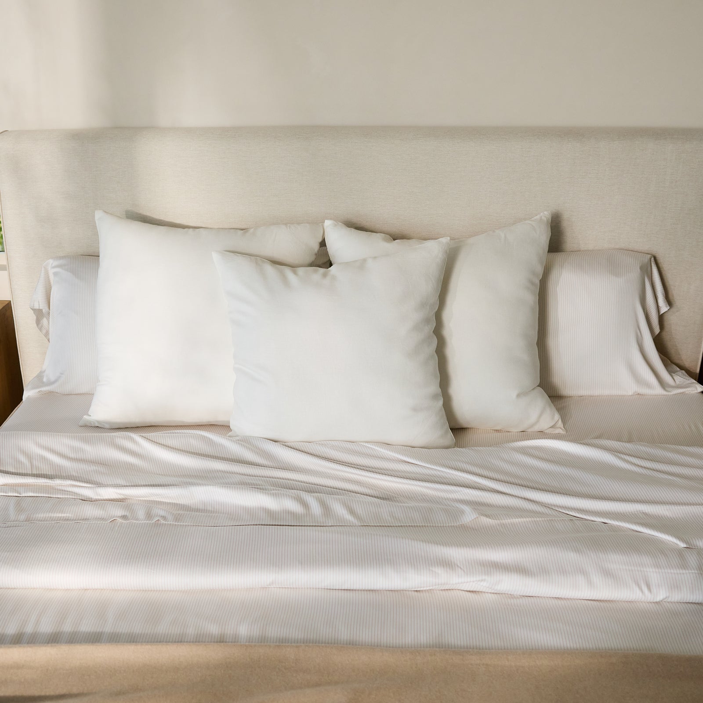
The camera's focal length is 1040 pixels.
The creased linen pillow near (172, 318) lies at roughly 2.606 meters from the camera.
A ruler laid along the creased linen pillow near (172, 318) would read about 0.560 meters.
